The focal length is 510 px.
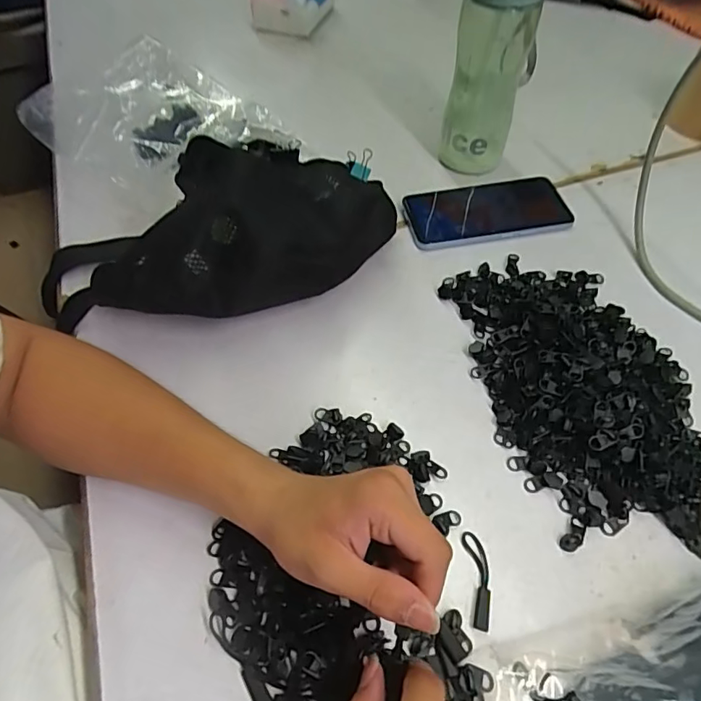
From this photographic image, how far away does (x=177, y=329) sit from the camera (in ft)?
1.432

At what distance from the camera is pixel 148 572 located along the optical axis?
12.84 inches

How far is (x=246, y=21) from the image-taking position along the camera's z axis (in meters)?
0.777

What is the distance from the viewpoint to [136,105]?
624mm

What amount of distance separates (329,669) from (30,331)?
0.932 ft

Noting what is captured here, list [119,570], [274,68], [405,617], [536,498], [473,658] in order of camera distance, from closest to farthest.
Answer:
[405,617]
[473,658]
[119,570]
[536,498]
[274,68]

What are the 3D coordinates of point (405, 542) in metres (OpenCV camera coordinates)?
(0.026, 0.091, 0.242)

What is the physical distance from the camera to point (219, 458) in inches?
11.83

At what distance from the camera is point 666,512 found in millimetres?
343

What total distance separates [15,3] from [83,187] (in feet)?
3.529

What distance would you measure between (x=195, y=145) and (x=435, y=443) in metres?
0.297

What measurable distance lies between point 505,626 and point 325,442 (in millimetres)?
163

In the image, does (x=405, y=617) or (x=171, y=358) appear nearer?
(x=405, y=617)

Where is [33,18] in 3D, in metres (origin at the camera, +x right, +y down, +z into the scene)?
(-0.760, -0.796, 1.219)

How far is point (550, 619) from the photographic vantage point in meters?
0.313

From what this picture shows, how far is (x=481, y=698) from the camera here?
0.286 m

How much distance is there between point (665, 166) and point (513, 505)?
45.4cm

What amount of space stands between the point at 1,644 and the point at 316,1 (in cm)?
83.5

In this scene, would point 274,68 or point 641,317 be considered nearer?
point 641,317

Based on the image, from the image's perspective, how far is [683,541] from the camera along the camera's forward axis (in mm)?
340

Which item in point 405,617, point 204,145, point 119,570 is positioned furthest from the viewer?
point 204,145

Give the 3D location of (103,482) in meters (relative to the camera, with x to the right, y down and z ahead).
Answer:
(-0.172, 0.092, 0.353)

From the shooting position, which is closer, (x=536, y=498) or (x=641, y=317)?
(x=536, y=498)
